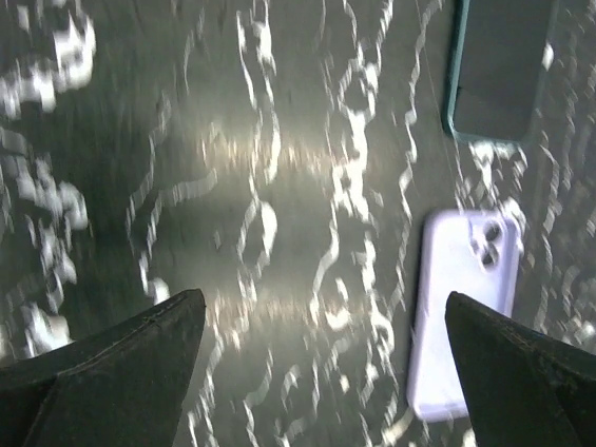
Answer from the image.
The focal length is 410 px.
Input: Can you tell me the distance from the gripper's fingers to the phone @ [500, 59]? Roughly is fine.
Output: 0.23m
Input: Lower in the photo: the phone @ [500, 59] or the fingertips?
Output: the fingertips
